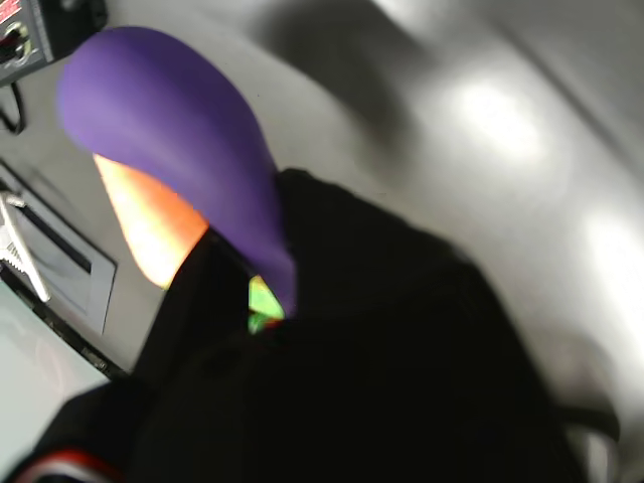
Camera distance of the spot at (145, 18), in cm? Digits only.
17.1
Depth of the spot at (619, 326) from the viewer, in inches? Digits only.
7.3
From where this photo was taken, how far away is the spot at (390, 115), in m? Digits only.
0.168
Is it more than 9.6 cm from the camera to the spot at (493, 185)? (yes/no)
Yes
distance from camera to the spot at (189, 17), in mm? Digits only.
165
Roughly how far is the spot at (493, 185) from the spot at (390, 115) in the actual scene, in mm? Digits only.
53
